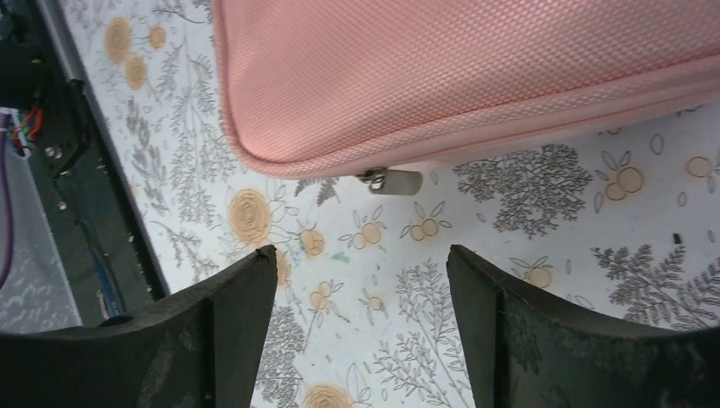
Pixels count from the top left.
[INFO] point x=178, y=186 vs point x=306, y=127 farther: point x=178, y=186
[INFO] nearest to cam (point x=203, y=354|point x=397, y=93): point x=203, y=354
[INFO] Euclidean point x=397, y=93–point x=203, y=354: 9 cm
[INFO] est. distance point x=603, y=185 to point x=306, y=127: 14 cm
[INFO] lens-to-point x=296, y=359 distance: 26 cm
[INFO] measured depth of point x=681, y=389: 4 cm
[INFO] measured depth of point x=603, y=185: 17 cm
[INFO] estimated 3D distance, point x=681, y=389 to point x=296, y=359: 24 cm
